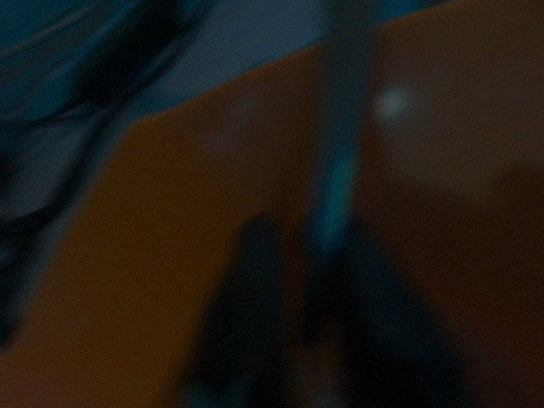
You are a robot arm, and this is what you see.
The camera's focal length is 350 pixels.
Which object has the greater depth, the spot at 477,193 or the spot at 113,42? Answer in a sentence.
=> Of the spot at 477,193 and the spot at 113,42, the camera is farther from the spot at 113,42.
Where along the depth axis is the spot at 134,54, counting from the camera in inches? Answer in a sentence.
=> The range from the camera to the spot at 134,54 is 12.2 inches.
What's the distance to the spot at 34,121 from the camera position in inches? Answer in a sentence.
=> Measured from the camera, the spot at 34,121 is 14.5 inches away.
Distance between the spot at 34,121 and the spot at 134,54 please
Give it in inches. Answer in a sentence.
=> Between the spot at 34,121 and the spot at 134,54, the distance is 6.1 inches.
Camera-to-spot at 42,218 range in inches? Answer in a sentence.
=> The spot at 42,218 has a depth from the camera of 10.9 inches.
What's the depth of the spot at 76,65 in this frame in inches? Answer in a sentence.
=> Looking through the camera, the spot at 76,65 is about 13.6 inches away.
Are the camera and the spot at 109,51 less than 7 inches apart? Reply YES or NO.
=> NO
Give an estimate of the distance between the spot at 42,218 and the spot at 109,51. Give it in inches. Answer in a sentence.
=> Measured point to point, the spot at 42,218 and the spot at 109,51 are 6.2 inches apart.
